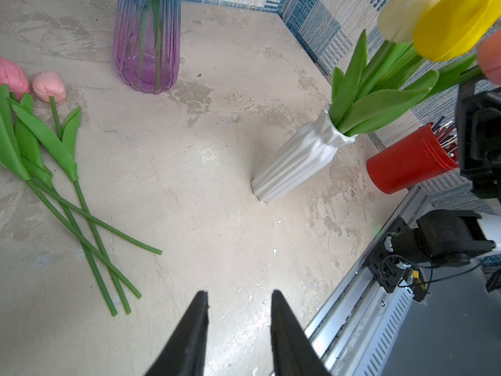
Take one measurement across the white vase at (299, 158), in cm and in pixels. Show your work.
Real size: about 5.7 cm
Edge pixels: (285, 142), (313, 174)
Size in pixels = sqrt((313 - 285)^2 + (174 - 142)^2) = 43 px
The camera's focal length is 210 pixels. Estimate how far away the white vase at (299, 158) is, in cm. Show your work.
Depth = focal length * real size / size in pixels = 210 * 5.7 / 43 = 27.8 cm
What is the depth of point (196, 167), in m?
0.357
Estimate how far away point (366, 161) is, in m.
0.592
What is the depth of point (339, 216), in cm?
45.3
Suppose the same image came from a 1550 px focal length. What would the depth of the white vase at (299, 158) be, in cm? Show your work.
Depth = focal length * real size / size in pixels = 1550 * 5.7 / 43 = 205.5 cm
